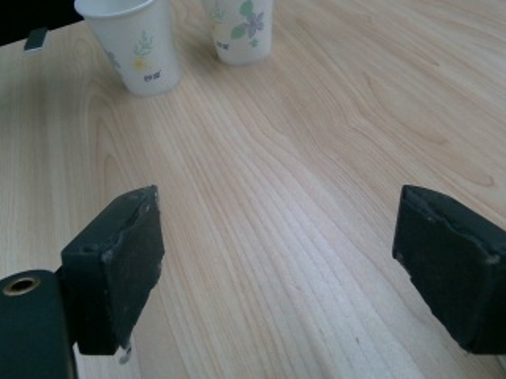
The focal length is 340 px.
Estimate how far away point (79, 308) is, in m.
0.066
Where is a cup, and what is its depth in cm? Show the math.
Position in the image: (241, 18)
Endpoints: (211, 32), (271, 32)
Size in pixels = 271 − 211 = 60 px
Actual size ≈ 5.4 cm
Depth = focal length × actual size ÷ size in pixels = 340 × 5.4 ÷ 60 = 30.6 cm
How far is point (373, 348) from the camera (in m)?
0.167
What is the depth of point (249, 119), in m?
0.278
